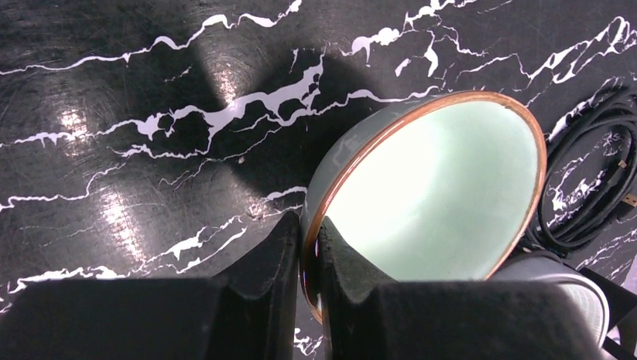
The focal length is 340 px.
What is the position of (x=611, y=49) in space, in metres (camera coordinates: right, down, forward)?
(0.221, -0.098, 0.254)

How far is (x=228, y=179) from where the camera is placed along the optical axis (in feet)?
0.556

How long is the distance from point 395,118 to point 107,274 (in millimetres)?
155

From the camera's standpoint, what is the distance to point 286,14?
15.0 centimetres

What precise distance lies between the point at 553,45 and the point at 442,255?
0.168m

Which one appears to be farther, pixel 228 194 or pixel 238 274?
pixel 228 194

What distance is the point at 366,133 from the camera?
118 mm

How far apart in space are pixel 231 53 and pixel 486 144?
0.123 meters

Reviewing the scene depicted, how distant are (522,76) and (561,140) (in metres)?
0.079

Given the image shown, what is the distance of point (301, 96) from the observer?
6.60 inches

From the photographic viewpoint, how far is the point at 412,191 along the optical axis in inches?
7.13

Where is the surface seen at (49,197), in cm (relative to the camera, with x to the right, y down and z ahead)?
(-11.4, 0.7, 13.9)

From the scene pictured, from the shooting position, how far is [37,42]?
0.387ft

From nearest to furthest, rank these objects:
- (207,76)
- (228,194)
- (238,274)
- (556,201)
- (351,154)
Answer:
(238,274) → (351,154) → (207,76) → (228,194) → (556,201)

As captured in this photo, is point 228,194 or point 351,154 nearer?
point 351,154

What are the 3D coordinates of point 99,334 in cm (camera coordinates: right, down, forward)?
(-2.0, 1.4, 3.0)

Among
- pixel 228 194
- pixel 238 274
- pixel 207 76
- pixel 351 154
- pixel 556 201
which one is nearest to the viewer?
pixel 238 274

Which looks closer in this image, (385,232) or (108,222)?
(108,222)

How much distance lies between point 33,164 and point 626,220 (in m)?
0.550

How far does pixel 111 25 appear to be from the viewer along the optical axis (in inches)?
4.92

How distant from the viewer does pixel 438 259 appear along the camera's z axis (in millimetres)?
180

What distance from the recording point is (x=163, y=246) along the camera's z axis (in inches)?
6.65

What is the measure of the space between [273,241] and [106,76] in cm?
9.5
